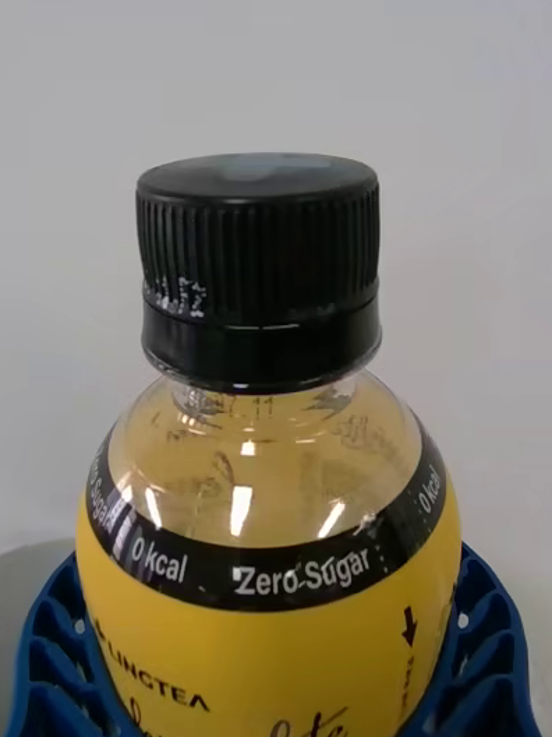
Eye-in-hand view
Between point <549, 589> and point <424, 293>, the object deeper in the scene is point <549, 589>.
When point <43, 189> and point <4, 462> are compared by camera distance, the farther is point <4, 462>.
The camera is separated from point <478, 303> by 10.6 inches.
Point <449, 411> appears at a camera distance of 11.7 inches.
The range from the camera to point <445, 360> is 11.3 inches.
